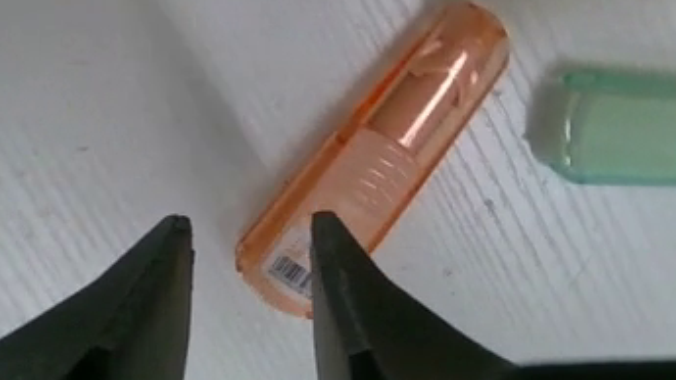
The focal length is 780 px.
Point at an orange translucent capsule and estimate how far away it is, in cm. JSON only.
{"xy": [377, 161], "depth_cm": 17.9}
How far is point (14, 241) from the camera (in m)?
0.189
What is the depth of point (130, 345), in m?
0.086
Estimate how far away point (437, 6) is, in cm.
18.2
